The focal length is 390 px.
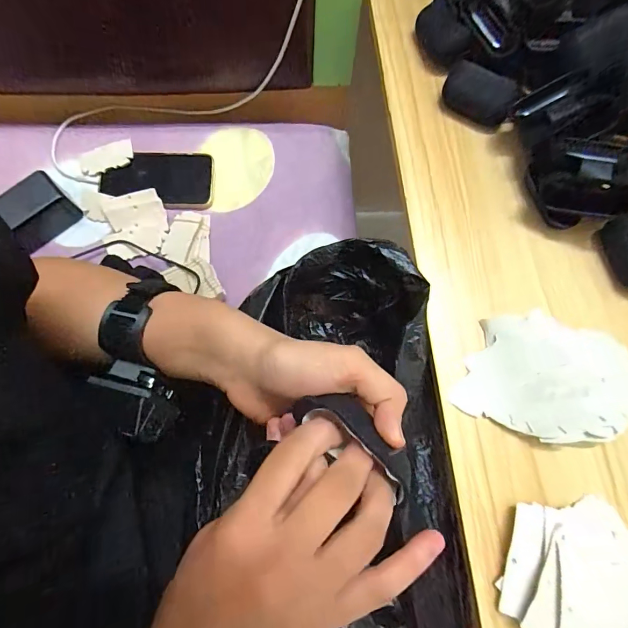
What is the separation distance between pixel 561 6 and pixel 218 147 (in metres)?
0.39

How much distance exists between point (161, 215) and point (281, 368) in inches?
15.06

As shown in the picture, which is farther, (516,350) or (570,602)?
(516,350)

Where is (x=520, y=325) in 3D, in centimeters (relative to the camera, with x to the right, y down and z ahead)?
(15.8, 0.9, 30.0)

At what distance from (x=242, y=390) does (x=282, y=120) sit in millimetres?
457

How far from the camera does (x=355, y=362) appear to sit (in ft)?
0.65

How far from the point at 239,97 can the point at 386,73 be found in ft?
0.75

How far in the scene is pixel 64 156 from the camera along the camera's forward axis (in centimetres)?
52.1

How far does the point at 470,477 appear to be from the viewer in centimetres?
29.1

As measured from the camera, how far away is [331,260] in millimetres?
312

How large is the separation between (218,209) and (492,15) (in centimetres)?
35.1

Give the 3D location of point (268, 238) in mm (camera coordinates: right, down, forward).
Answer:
(-62, -101, 524)

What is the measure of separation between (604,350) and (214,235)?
0.43 m

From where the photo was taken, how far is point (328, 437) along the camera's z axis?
0.626ft

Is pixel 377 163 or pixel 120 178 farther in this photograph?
pixel 377 163

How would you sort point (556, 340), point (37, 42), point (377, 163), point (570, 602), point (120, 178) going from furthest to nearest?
1. point (377, 163)
2. point (120, 178)
3. point (37, 42)
4. point (556, 340)
5. point (570, 602)

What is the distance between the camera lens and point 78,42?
41.9 centimetres

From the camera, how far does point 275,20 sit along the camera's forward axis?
401 mm

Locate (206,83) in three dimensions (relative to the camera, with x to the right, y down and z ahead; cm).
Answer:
(-13.4, -28.7, 48.7)

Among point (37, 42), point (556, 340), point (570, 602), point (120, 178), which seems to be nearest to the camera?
point (570, 602)

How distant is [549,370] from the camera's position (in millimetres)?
283

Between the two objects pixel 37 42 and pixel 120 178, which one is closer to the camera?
pixel 37 42

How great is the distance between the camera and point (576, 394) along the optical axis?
26.9 centimetres
